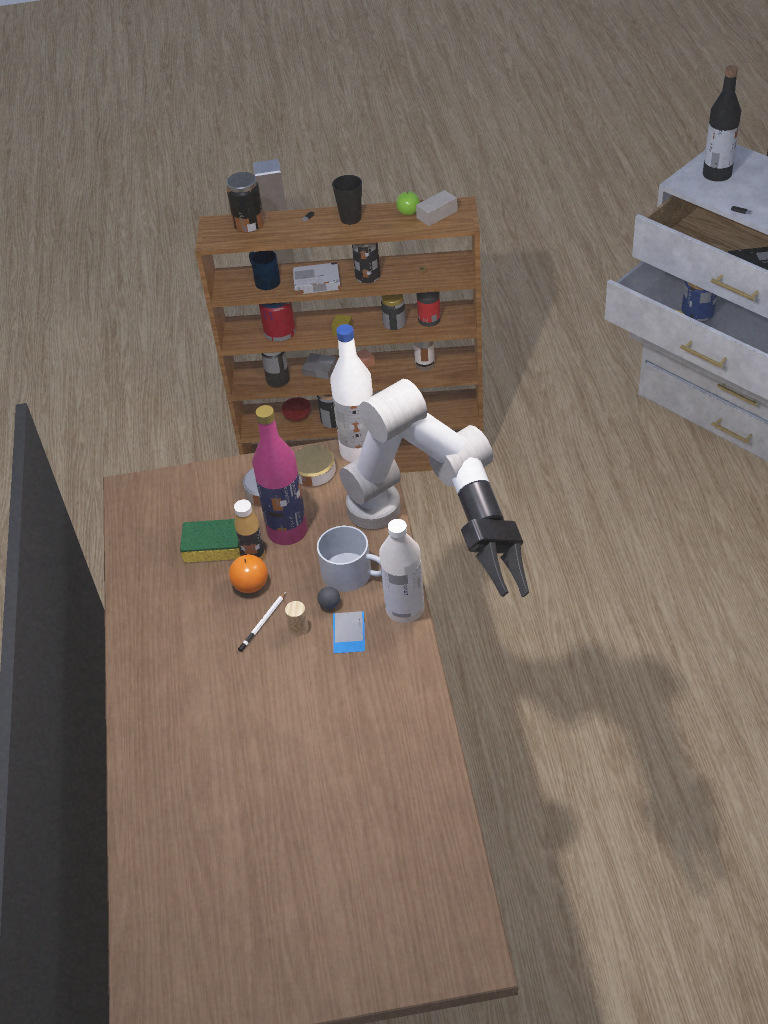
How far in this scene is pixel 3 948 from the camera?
5.439ft

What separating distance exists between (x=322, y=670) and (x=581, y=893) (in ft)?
3.478

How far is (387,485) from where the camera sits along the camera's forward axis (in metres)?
2.309

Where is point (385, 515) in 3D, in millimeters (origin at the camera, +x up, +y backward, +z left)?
(-6, -2338, -3)

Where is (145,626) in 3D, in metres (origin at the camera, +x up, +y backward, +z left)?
(-0.201, -2.244, 0.419)

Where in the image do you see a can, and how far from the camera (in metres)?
(315, 465), 2.434 metres

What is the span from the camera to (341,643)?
86.13 inches

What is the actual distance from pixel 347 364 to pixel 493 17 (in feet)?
12.612

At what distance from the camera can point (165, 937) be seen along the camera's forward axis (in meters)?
1.854

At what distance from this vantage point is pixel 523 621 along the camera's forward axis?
337.3cm

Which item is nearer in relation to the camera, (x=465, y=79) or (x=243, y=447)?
(x=243, y=447)

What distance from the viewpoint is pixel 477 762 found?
309.6 cm

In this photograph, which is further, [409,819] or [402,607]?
[402,607]

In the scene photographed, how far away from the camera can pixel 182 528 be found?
234.7cm

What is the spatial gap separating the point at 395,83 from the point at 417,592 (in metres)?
3.666

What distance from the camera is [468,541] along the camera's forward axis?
2.095m

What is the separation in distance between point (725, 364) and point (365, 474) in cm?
137.2

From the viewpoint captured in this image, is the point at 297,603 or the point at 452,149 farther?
the point at 452,149
